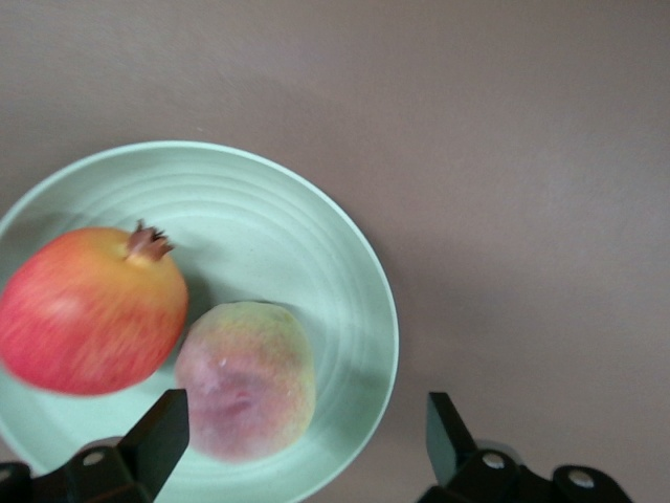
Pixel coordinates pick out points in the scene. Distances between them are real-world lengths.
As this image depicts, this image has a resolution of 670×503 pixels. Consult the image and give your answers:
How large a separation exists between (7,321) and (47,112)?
11.7 centimetres

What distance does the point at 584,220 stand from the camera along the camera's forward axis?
24.8cm

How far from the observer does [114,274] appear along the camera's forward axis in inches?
6.65

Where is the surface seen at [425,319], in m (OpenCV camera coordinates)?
(0.055, 0.041, 0.252)

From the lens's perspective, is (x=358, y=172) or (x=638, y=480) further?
(x=638, y=480)

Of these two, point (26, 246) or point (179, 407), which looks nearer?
point (179, 407)

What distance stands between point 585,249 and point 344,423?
0.604 feet

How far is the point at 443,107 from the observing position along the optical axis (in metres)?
0.226

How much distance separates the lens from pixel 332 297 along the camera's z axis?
0.232m

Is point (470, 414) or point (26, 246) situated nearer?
point (26, 246)

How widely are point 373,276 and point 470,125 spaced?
0.103 m

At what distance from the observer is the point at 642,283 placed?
0.853 ft

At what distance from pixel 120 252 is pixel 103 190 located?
4.8cm

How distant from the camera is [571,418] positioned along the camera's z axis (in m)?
0.277

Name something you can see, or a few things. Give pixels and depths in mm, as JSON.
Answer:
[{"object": "pomegranate", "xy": [92, 310], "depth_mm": 162}]

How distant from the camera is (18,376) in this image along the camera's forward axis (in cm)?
16.4

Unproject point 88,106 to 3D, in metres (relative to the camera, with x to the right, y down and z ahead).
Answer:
(-0.131, -0.077, 0.211)

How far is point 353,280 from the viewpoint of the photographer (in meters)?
0.227
